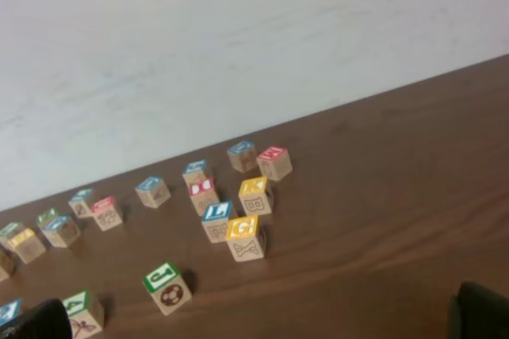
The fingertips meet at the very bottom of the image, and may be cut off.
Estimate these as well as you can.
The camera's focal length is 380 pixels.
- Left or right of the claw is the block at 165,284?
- left
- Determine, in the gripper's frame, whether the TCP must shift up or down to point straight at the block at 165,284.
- down
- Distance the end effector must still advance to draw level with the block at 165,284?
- 7.5 inches
